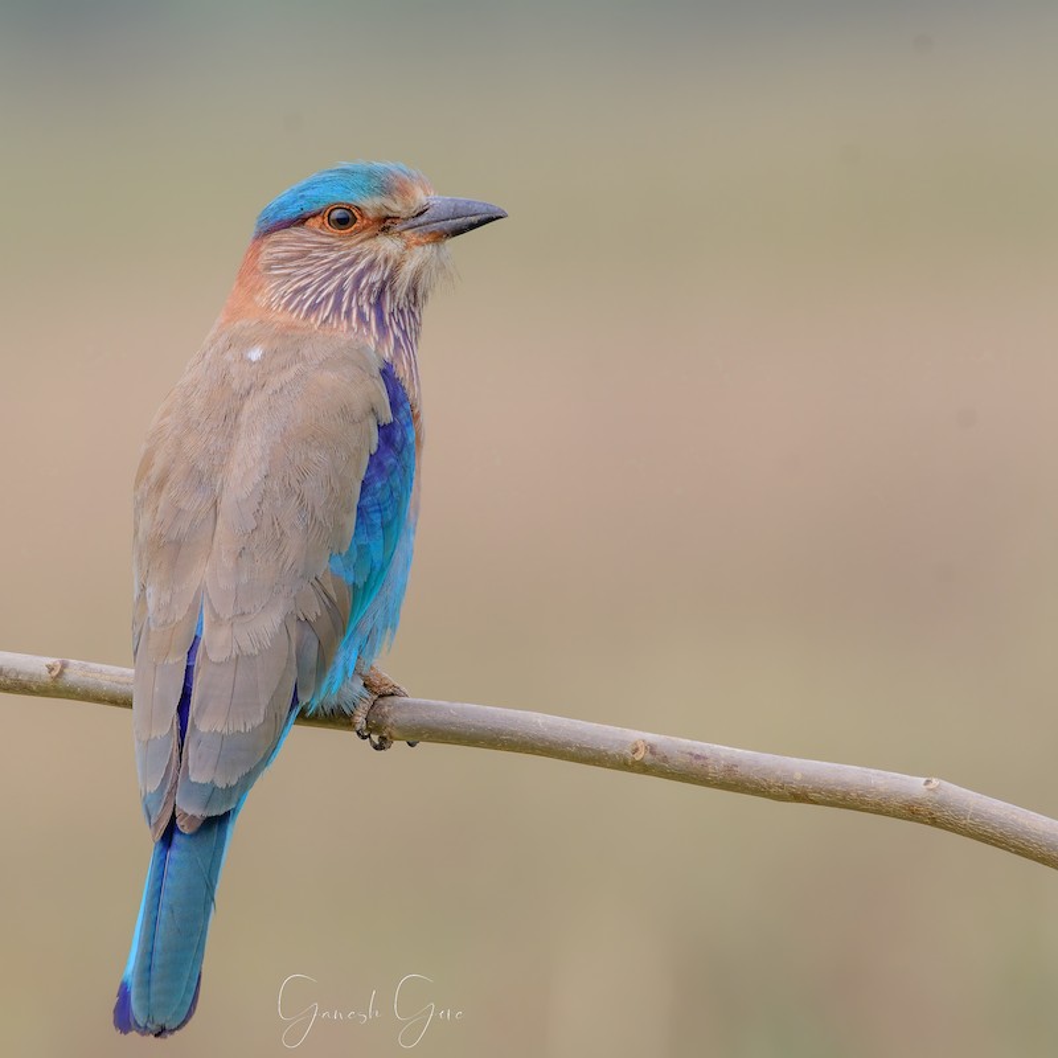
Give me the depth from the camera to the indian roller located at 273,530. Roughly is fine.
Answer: Depth: 75 centimeters.
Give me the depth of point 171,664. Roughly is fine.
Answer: Depth: 73 centimeters.
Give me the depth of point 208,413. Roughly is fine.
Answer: Depth: 79 centimeters.
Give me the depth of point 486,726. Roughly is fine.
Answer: Depth: 67 centimeters.
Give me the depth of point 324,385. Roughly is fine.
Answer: Depth: 80 centimeters.
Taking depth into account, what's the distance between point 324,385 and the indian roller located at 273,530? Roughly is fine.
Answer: Approximately 7 centimeters.
